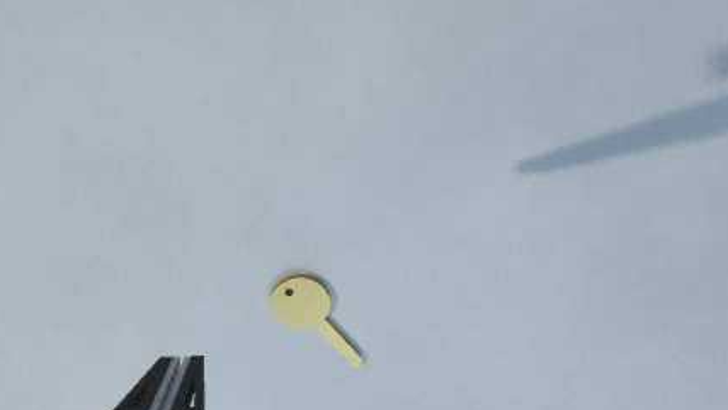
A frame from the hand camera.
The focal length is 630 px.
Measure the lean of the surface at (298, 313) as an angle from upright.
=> around 90°
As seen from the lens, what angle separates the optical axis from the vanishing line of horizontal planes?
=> around 65°
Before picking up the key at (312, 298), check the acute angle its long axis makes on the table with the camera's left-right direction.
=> around 45°
